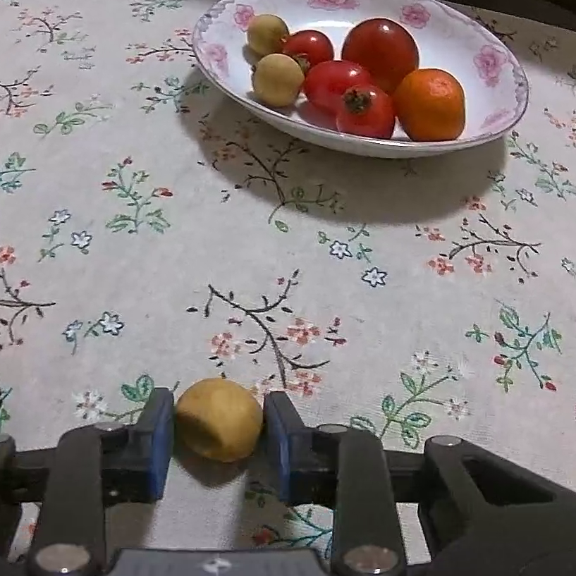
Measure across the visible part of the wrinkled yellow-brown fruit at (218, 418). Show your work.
Real size ≈ 2.3 cm
Opposite edges: (205, 457), (231, 381)
Size in the image = sqrt((231 - 205)^2 + (457 - 381)^2) = 80 px
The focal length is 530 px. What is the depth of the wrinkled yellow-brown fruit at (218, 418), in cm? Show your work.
Distance from the camera = focal length * real size / size in the image = 530 * 2.3 / 80 = 15.2 cm
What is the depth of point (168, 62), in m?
0.304
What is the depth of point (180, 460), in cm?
16.4
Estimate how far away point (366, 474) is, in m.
0.082
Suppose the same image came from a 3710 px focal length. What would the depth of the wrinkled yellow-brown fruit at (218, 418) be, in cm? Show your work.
Distance from the camera = focal length * real size / size in the image = 3710 * 2.3 / 80 = 106.7 cm
